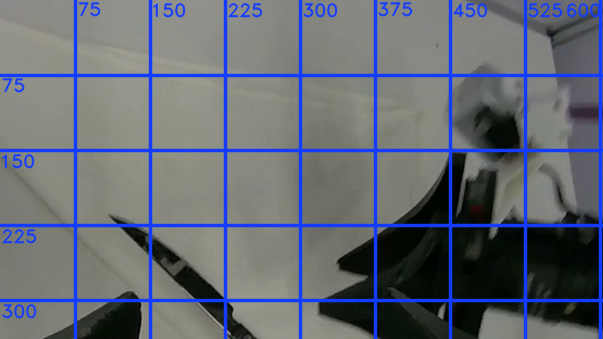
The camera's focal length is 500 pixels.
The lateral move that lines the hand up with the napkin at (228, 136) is 23 mm left.
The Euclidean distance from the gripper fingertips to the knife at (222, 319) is 221 mm.
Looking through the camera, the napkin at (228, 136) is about 392 mm away.
